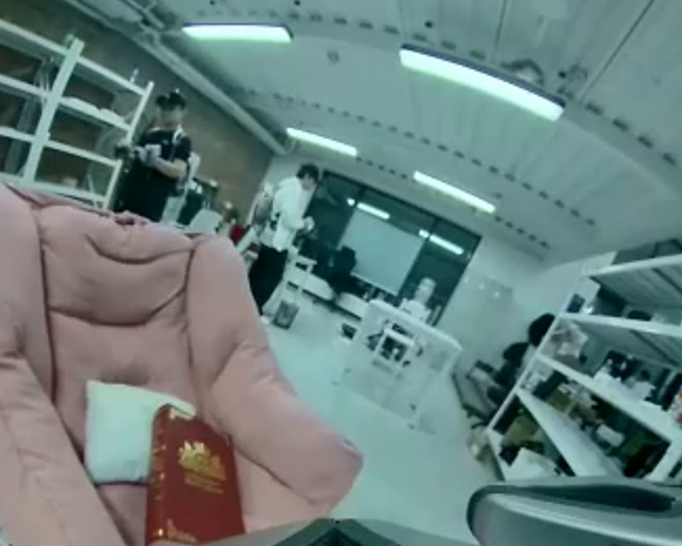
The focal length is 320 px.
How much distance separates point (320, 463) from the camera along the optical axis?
0.555 m

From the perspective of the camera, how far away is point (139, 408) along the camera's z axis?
0.495 metres

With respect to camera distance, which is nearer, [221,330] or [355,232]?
[221,330]

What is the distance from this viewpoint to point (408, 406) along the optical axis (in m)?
2.719

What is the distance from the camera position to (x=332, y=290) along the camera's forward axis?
18.364 ft

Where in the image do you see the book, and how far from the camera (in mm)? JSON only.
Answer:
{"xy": [194, 481], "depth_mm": 412}

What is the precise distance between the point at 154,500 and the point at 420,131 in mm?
4491

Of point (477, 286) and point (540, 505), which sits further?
point (477, 286)

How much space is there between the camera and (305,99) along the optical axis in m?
4.553

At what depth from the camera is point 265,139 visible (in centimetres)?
569.5

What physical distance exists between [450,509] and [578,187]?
357.4 centimetres

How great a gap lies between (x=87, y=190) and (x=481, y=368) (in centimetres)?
636.2

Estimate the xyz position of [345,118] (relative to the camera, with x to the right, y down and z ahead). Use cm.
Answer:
(7.2, -225.5, 467.2)

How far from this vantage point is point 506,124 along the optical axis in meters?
3.043

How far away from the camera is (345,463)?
1.848 ft

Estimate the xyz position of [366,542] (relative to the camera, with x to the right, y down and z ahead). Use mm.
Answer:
(9, 81, 74)

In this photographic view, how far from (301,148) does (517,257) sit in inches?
173.93

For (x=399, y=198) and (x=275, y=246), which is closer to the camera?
(x=275, y=246)
